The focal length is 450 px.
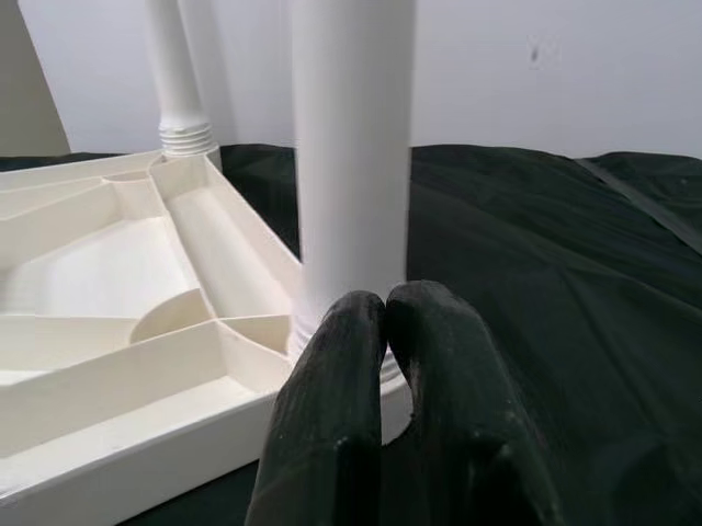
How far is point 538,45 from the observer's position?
46.9 cm

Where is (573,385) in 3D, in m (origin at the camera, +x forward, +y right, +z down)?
(0.218, 0.110, 0.062)

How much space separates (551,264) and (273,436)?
0.299 m

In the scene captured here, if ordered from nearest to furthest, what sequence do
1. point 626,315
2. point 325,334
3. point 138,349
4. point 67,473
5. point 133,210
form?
point 325,334 → point 67,473 → point 138,349 → point 626,315 → point 133,210

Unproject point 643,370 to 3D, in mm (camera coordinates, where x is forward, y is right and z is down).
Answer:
(226, 150, 58)

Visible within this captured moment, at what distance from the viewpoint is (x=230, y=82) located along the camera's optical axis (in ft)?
1.634

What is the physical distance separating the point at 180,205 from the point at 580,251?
13.52 inches

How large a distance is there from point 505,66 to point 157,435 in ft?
1.600

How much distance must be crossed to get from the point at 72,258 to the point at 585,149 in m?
0.524

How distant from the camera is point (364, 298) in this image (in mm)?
85

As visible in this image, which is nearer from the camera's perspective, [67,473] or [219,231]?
[67,473]

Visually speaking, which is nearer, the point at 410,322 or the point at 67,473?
the point at 410,322

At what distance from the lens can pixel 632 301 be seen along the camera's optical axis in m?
0.278

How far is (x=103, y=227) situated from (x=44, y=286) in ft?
0.255

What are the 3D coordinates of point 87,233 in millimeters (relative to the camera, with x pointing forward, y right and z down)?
(359, -215, -20)

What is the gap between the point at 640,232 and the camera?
1.222 feet

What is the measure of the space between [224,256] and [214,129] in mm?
254

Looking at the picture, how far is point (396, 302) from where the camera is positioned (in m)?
0.090

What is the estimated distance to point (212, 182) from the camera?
41.8cm

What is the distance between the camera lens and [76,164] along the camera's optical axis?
36.5cm

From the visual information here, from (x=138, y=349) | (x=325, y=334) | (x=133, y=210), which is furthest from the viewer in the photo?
(x=133, y=210)

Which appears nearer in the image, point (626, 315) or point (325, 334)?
point (325, 334)

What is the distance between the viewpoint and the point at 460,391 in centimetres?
6.1
